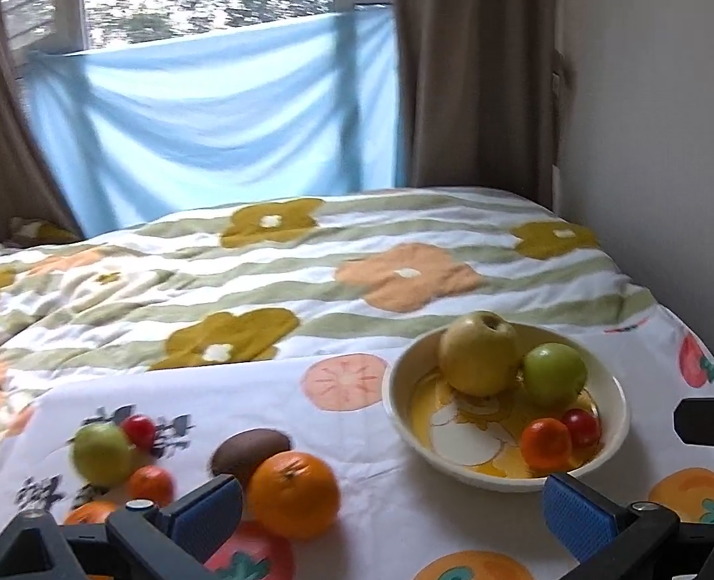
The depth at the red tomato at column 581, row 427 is 329 mm.
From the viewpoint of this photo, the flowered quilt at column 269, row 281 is 1021 mm away.
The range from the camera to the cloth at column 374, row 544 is 291 mm.
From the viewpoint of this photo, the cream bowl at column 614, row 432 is 326 mm away.
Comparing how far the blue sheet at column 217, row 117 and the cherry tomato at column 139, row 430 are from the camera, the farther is the blue sheet.
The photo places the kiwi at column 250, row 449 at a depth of 330 mm.
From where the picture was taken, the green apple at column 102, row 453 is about 331 mm away.
